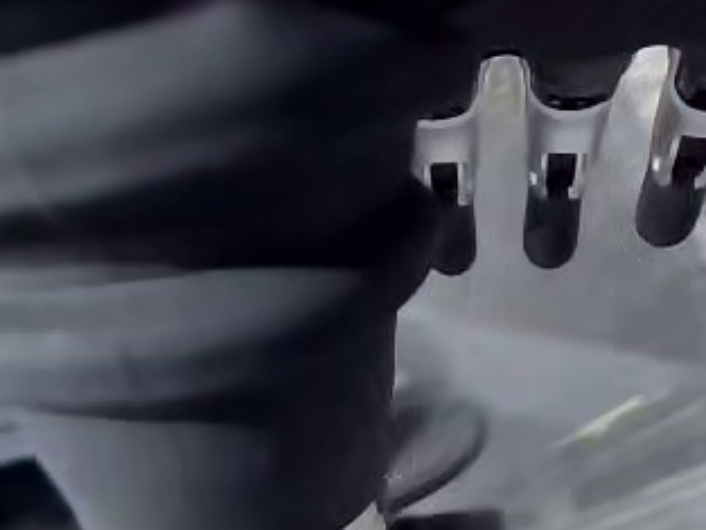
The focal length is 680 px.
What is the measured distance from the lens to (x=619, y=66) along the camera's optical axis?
0.100 meters

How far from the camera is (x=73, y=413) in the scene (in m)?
0.066

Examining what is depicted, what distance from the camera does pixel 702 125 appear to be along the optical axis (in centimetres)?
11.8

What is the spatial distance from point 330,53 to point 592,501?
0.708m

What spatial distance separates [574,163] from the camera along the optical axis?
0.138m

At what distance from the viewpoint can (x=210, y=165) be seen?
0.054 m

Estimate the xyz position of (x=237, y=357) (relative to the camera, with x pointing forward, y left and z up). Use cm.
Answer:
(6.2, 1.0, -0.8)

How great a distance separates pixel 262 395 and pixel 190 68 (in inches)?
1.15

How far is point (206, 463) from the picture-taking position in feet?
0.227

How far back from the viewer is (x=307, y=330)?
0.063 m

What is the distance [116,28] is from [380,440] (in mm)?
49

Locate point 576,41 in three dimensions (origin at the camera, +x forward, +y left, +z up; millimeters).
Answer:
(67, -21, 21)

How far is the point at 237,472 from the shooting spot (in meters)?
0.070

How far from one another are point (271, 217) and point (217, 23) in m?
0.014

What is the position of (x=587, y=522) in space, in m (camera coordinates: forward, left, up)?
(0.660, -0.247, -0.268)

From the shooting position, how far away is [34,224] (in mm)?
57
